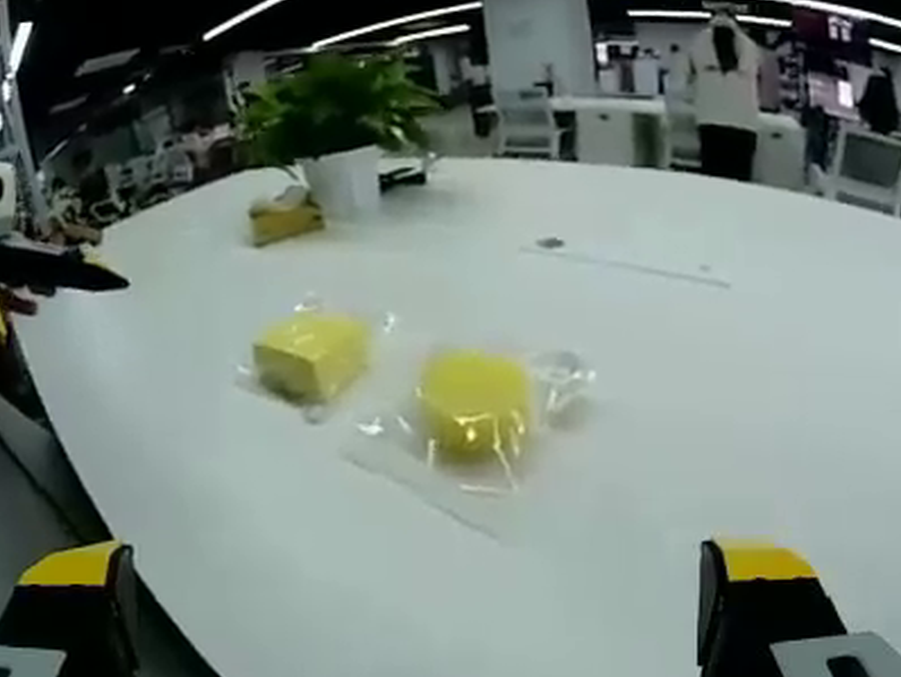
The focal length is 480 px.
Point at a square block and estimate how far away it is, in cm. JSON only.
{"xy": [313, 356], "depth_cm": 37.5}
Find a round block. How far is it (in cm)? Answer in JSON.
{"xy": [474, 404], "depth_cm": 30.8}
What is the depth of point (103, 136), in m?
4.473
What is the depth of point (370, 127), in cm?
78.5
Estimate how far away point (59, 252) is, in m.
0.315
